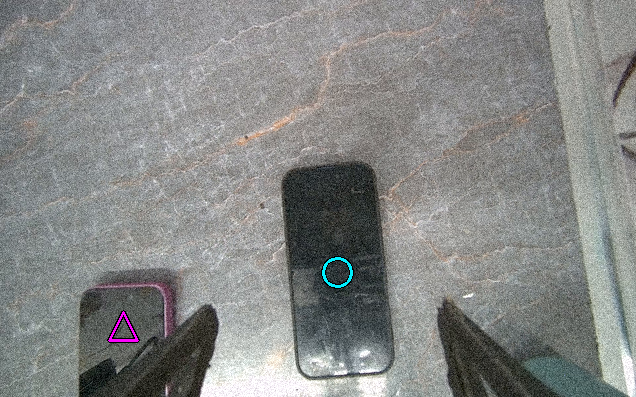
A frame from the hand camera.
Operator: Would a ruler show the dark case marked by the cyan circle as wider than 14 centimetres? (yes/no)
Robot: no
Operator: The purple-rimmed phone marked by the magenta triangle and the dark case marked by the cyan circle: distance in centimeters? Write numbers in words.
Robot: seventeen centimetres
